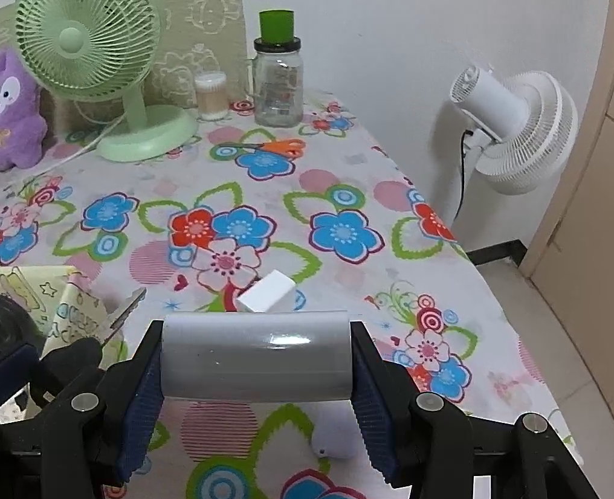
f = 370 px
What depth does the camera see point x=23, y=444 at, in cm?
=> 5.6 centimetres
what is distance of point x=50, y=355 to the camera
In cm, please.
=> 12.2 centimetres
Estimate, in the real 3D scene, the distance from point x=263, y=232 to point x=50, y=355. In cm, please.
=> 29.4 centimetres
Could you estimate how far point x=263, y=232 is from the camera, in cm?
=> 40.3 centimetres
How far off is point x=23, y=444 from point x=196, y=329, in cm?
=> 5.8 centimetres
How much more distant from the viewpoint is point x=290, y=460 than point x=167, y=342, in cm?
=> 13.8 centimetres
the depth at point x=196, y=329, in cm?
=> 10.1 centimetres
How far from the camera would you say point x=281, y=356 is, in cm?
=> 10.0 centimetres
